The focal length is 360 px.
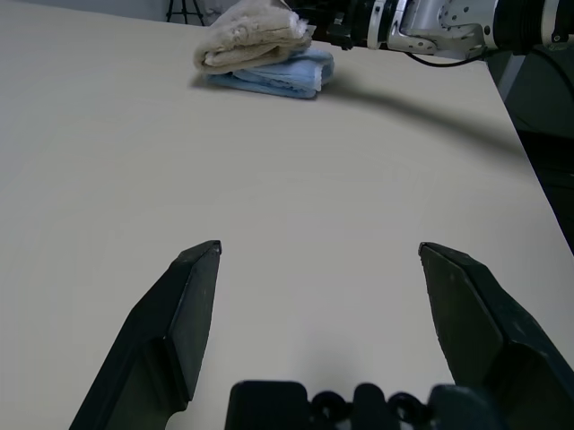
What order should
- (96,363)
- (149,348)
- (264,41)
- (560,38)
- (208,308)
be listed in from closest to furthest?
(149,348) < (208,308) < (96,363) < (560,38) < (264,41)

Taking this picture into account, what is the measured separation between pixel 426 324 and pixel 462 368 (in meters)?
0.13

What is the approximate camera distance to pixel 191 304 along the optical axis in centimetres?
8.8

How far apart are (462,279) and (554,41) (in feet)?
1.09

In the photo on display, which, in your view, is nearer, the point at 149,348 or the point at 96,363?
the point at 149,348

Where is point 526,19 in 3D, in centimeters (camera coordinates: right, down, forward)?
(21.3, -17.9, 31.3)

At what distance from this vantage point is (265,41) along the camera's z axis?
42.3cm

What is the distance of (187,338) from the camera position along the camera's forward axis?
0.08 meters

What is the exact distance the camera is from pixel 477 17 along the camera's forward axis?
33.8cm

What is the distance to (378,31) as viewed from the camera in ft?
1.27

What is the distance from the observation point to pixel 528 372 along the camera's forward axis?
0.231 ft

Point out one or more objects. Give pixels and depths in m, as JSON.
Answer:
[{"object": "light blue folded towel", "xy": [278, 77], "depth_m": 0.446}]

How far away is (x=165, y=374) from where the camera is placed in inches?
3.04

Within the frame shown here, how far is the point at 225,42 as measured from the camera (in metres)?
0.43

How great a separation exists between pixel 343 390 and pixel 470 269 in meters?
0.11

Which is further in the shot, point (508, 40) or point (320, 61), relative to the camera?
point (320, 61)

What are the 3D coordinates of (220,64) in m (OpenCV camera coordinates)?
(-0.084, -0.194, 0.441)

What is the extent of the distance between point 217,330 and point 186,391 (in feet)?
0.38
